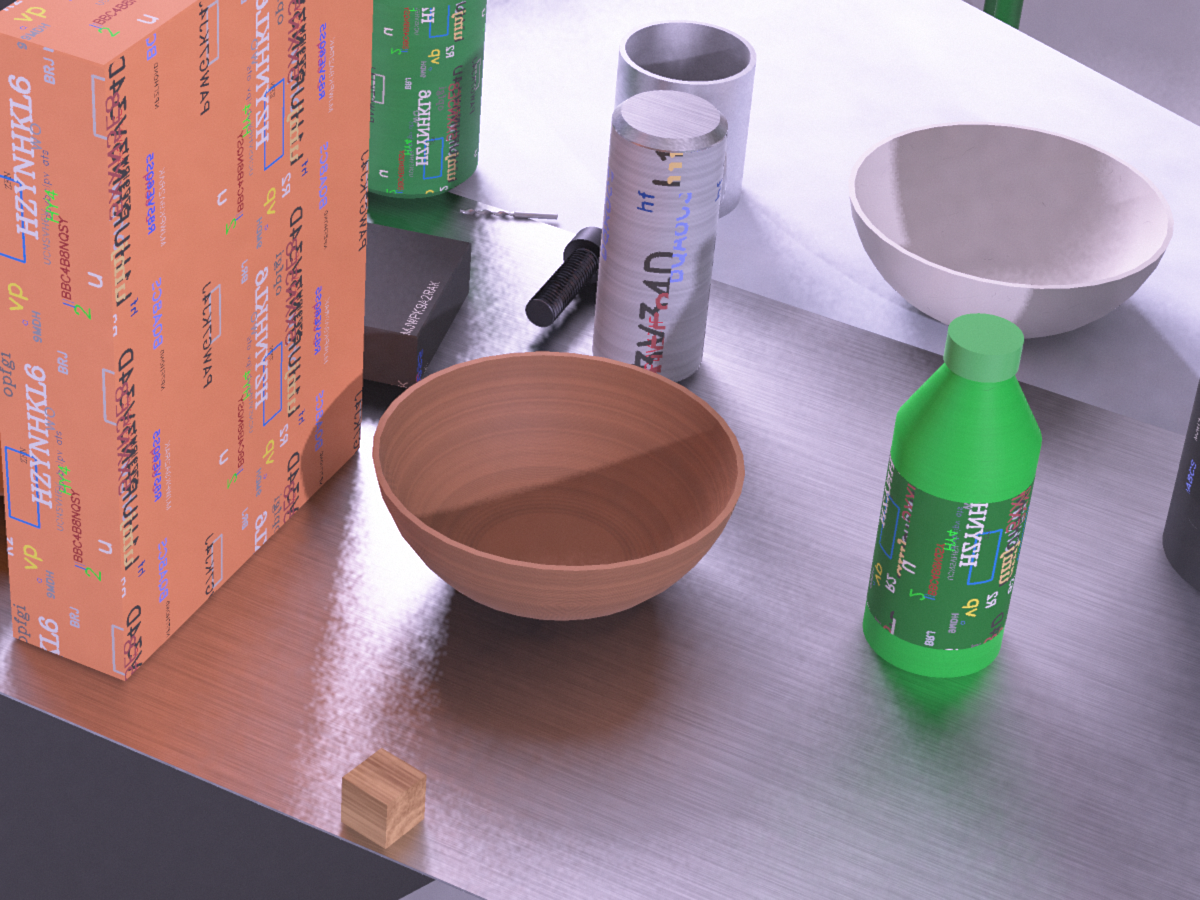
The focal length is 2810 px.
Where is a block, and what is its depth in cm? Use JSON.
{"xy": [383, 798], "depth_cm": 105.3}
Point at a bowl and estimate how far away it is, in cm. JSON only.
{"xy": [1007, 223], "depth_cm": 145.5}
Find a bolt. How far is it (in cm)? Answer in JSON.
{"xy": [567, 278], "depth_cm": 136.7}
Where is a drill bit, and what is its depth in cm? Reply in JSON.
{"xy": [512, 214], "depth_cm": 144.6}
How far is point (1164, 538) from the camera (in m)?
1.254
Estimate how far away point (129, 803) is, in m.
1.912
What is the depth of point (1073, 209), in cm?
144.5
